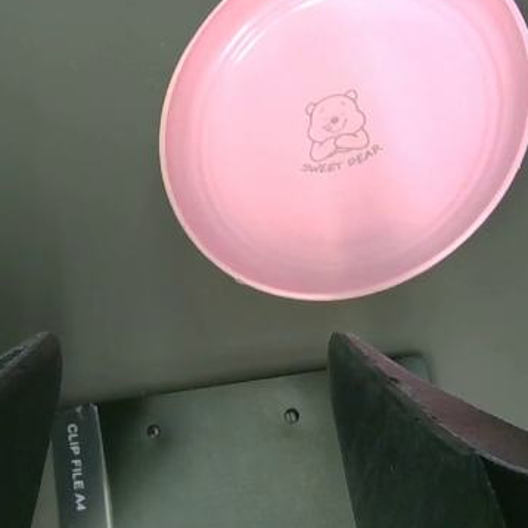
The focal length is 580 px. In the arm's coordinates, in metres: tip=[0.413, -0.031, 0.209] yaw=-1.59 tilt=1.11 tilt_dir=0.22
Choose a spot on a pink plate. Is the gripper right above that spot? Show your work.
Pink plate: pixel (350, 109)
Where the gripper would land: (339, 360)
Offset right in the image: about 0.015 m
Offset up in the image: about 0.135 m
Image right, in the arm's axes = (cos(yaw), sin(yaw)) = (cos(-1.59), sin(-1.59)) = (-0.019, -1.000)
Image up, in the arm's axes = (-sin(yaw), cos(yaw)) = (1.000, -0.019)
Move = offset right * image right + offset up * image up = 0.015 * (-0.019, -1.000) + 0.135 * (1.000, -0.019) = (0.135, -0.018) m
Target = tip + move = (0.413, -0.031) + (0.135, -0.018) = (0.548, -0.049) m
Length of the move = sqrt(0.135^2 + (-0.018)^2) = 0.136 m
Lined up (within 0.02 m)? 0.136 >= 0.02, so no
